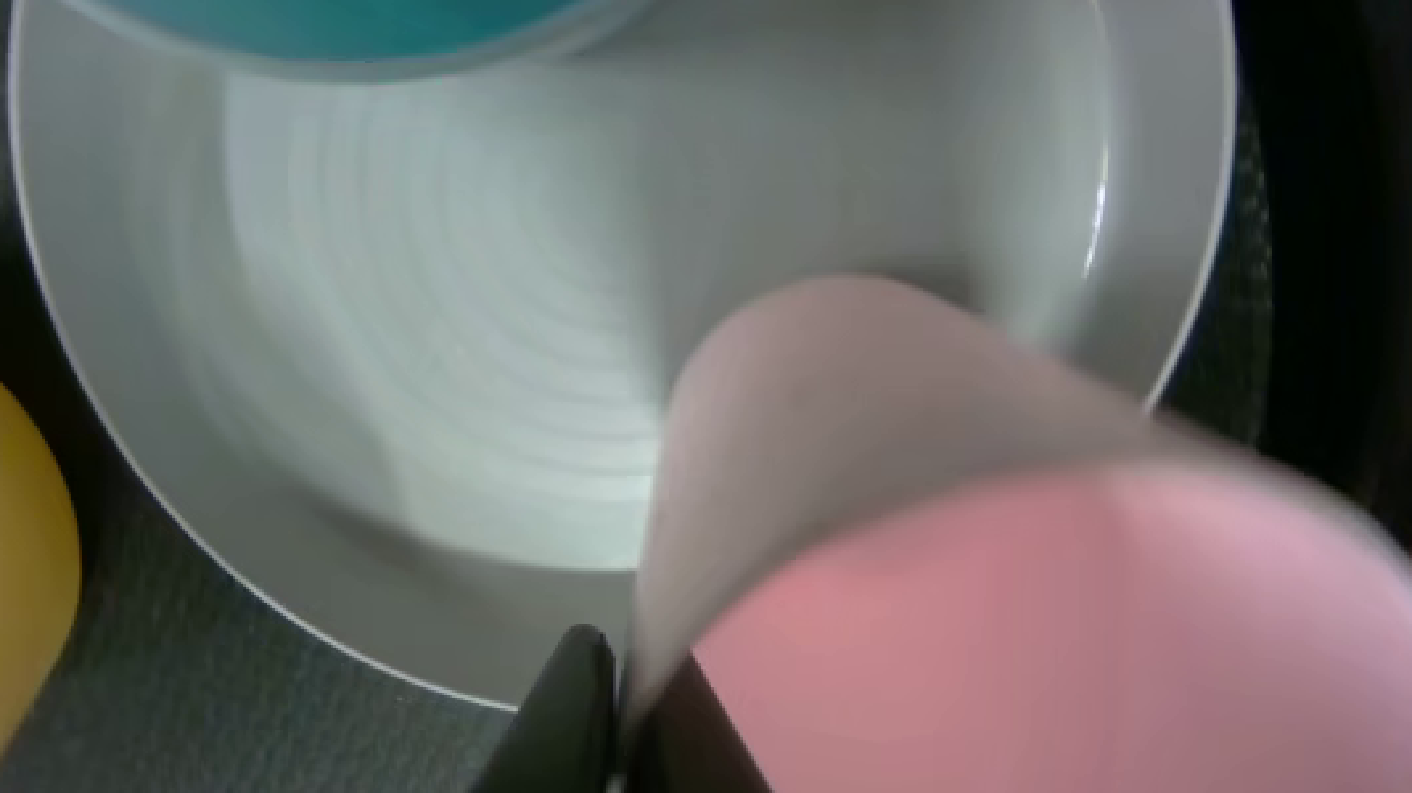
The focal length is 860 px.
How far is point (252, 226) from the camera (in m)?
0.155
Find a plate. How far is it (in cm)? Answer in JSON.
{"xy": [395, 281], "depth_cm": 15.7}
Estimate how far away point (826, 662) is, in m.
0.145
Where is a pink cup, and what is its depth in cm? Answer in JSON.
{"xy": [1045, 625], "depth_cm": 14.1}
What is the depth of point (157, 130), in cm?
14.6
